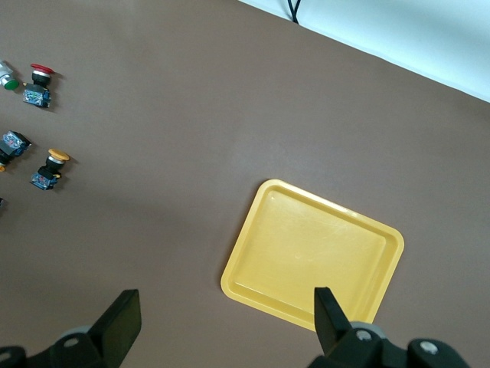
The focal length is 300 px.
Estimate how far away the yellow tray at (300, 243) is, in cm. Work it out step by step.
Actual size: about 33.0 cm
Edge pixels: (240, 233), (384, 293)
Size in pixels = sqrt((384 - 240)^2 + (293 - 233)^2) = 156 px
Depth = focal length * actual size / size in pixels = 300 * 33.0 / 156 = 63.5 cm
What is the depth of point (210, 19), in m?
0.616
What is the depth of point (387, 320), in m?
0.649
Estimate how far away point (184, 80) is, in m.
0.617
